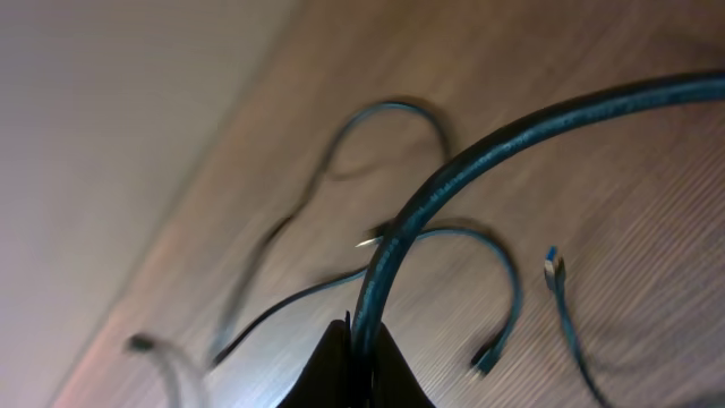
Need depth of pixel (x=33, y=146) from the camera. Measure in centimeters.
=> 30.1 cm.
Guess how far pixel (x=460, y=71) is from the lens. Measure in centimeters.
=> 30.7 cm.
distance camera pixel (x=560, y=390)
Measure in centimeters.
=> 24.8 cm.
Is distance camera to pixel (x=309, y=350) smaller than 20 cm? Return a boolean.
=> False
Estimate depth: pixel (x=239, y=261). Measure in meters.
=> 0.386 m.
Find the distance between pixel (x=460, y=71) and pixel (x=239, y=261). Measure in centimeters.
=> 28.3 cm.
